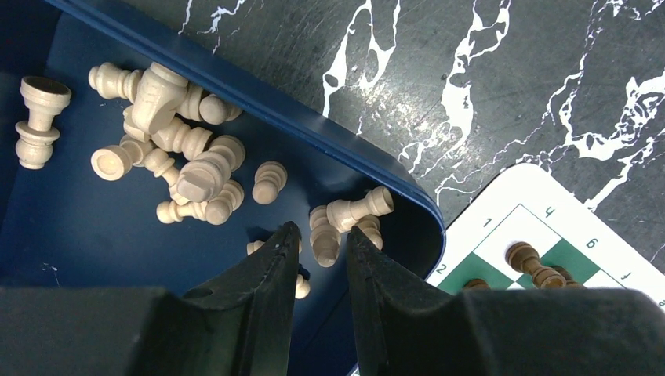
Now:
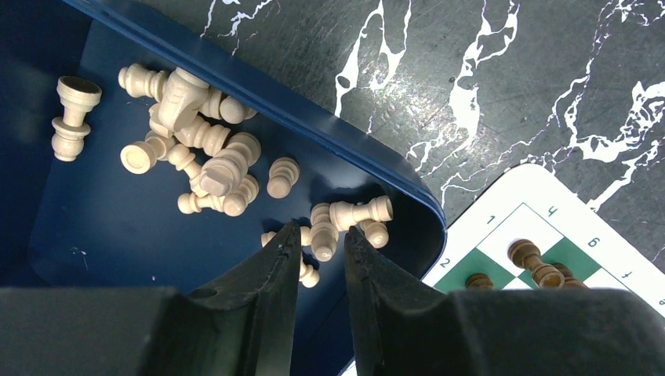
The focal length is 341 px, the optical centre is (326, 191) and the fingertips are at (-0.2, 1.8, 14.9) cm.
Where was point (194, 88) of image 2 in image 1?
[171, 86]
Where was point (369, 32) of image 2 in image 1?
[357, 28]
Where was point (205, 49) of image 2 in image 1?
[184, 45]
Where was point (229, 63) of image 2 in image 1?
[209, 60]
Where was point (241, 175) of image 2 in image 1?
[224, 180]
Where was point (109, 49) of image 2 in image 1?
[79, 47]
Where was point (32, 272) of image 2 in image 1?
out of view
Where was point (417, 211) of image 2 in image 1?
[414, 212]
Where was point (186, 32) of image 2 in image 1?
[162, 28]
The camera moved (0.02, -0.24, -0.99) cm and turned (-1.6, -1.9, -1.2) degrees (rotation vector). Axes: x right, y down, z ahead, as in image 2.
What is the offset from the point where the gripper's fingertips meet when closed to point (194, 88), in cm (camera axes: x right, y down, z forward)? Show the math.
Match in image 1: (171, 86)
Lens distortion: small
With the camera's turn undone = (171, 86) rotated by (1.6, 1.9, 1.2) degrees = (185, 74)
Parallax in y = 74 − 88 = -14 px
Pixels from centre = 74 − 191 = -117 px
Depth = (focal length × move down − pixels from centre × move ahead) / parallax = (341 × (-0.24) − (-117) × (-0.99)) / (-14) = (-81.84 − 115.83) / (-14) = -197.67 / (-14) = 14.1 cm
Right of the camera = (x − centre x) × depth / focal length = (194 − 326) × 14.1 / 341 = -5.5 cm
Down from the camera = (y − centre y) × depth / focal length = (88 − 191) × 14.1 / 341 = -4.3 cm
Offset = (right, down, depth) − fingertips = (-5.5, -4.3, 14.1) − (-0.2, 1.8, 14.9) = (-5.3, -6.1, -0.8) cm
Between the fingers? no
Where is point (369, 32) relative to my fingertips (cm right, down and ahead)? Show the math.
Match in image 1: (357, 28)
Lens distortion: small
With the camera's turn undone = (357, 28) rotated by (1.6, 1.9, 1.2) degrees = (373, 16)
Parallax in y = 16 − 32 = -16 px
Pixels from centre = 16 − 191 = -175 px
Depth = (focal length × move down − pixels from centre × move ahead) / parallax = (341 × (-0.24) − (-175) × (-0.99)) / (-16) = (-81.84 − 173.25) / (-16) = -255.09 / (-16) = 15.9 cm
Right of the camera = (x − centre x) × depth / focal length = (369 − 326) × 15.9 / 341 = 2.0 cm
Down from the camera = (y − centre y) × depth / focal length = (32 − 191) × 15.9 / 341 = -7.4 cm
Offset = (right, down, depth) − fingertips = (2.0, -7.4, 15.9) − (-0.2, 1.8, 14.9) = (2.2, -9.2, 1.0) cm
Between the fingers? no
